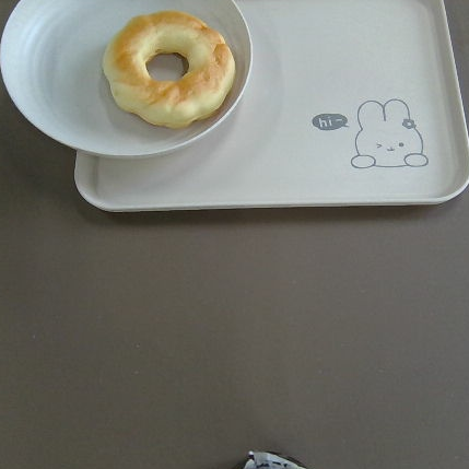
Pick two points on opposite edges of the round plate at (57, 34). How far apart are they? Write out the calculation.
True size ≈ 19.0 cm
Edge pixels: (2, 74), (248, 74)
Size in the image = 248 − 2 = 246 px
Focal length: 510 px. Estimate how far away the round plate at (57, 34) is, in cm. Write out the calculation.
Depth = focal length × true size / size in the image = 510 × 19.0 / 246 = 39.4 cm
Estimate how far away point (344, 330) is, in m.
0.358
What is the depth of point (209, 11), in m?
0.437
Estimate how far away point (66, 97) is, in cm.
41.2
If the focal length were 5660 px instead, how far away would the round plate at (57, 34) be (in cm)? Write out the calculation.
Depth = focal length × true size / size in the image = 5660 × 19.0 / 246 = 437.2 cm
